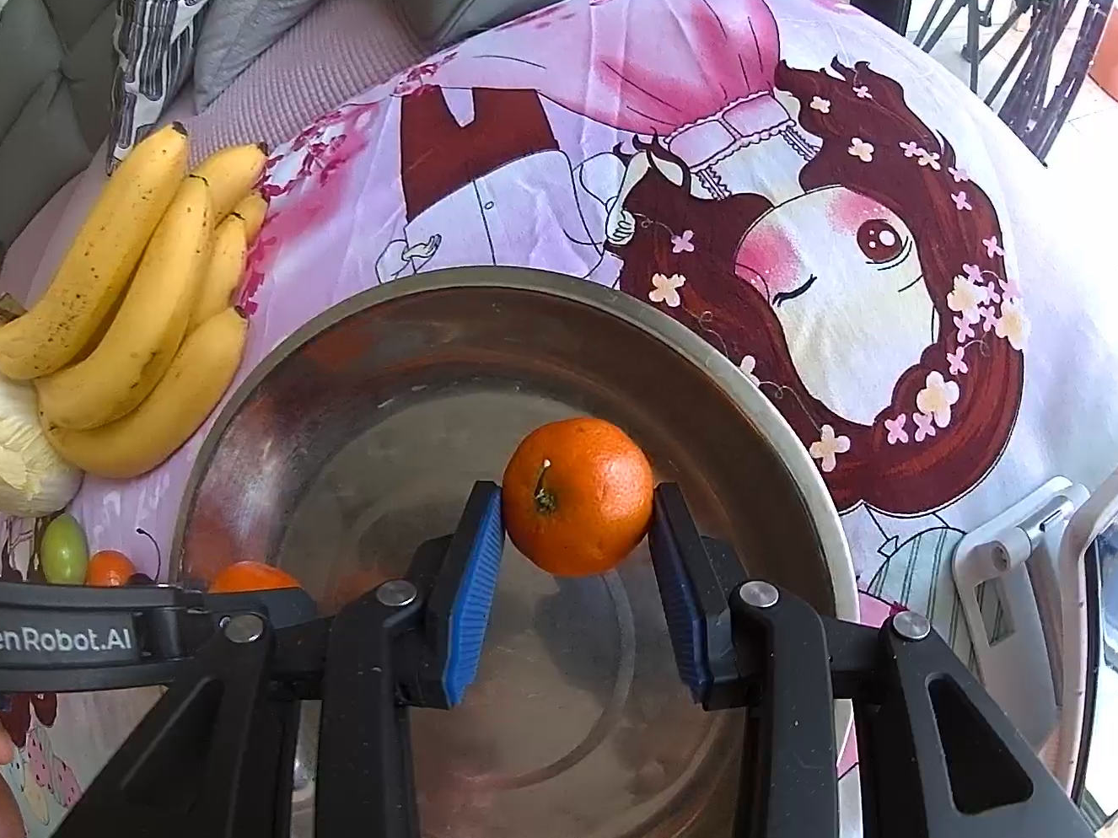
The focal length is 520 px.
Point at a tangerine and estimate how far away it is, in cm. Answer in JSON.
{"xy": [577, 486], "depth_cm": 10.8}
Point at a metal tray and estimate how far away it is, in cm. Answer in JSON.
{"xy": [352, 448], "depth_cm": 18.1}
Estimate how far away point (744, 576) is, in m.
0.085
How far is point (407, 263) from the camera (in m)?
0.214
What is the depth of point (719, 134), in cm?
19.9
